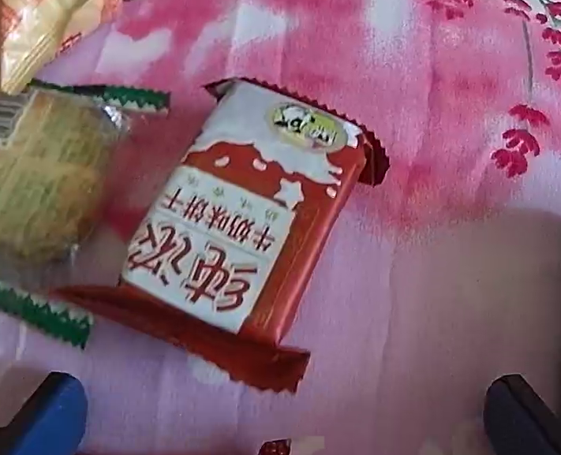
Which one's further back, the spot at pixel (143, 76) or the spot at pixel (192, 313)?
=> the spot at pixel (143, 76)
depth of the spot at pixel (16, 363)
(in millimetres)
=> 111 mm
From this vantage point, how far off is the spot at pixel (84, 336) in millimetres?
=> 114 mm
